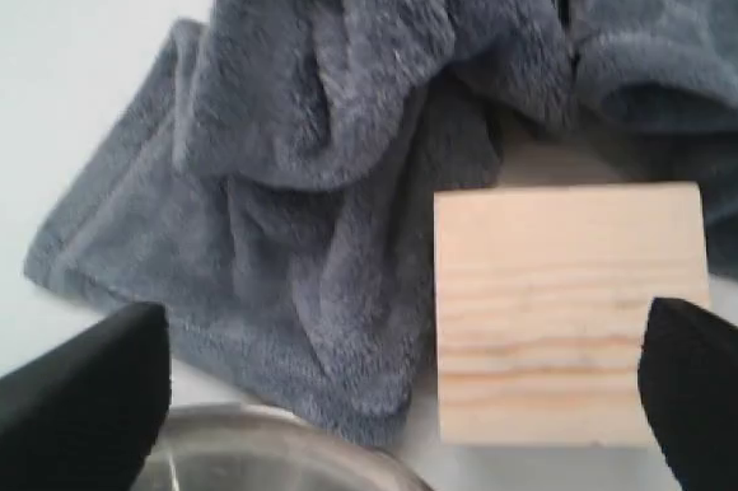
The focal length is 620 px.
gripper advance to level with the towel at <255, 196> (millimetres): 139
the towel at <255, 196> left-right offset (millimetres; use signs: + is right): -61
